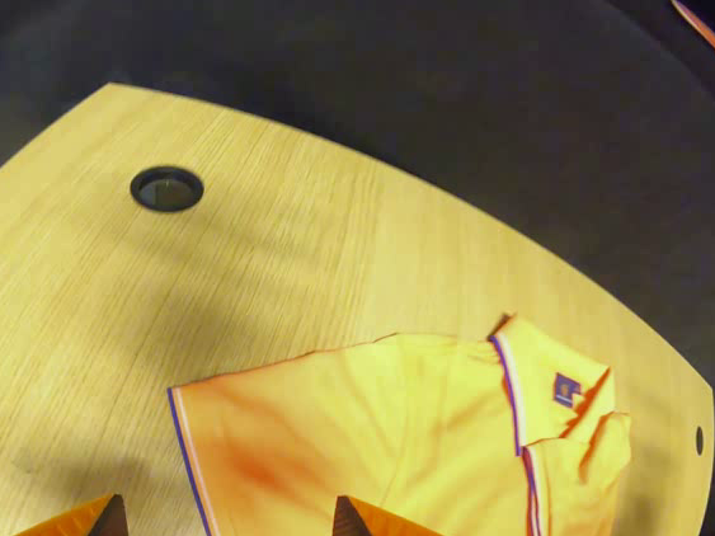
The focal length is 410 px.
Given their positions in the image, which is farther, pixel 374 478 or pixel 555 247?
pixel 555 247

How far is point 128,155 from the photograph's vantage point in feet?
1.000

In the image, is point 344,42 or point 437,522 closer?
point 437,522

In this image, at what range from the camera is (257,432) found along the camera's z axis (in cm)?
19.8

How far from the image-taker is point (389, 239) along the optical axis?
333 mm

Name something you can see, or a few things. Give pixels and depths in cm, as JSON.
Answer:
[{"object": "wooden table", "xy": [31, 313], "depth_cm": 19.1}, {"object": "orange polo shirt", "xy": [386, 440], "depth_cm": 22.5}]

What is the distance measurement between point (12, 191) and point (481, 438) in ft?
1.383

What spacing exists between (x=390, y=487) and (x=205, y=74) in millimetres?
437

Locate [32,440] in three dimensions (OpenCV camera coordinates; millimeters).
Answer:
(-170, 102, 146)

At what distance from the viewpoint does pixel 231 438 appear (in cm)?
19.0

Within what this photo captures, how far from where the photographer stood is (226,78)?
0.361m

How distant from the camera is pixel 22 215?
0.231 metres

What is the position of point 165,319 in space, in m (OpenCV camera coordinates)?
(-0.116, 0.034, 0.225)

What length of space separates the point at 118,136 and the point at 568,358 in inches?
18.23

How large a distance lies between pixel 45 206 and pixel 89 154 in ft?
0.256

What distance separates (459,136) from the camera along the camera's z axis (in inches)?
14.58

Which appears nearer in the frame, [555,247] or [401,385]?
[401,385]

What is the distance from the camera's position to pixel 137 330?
21.3cm
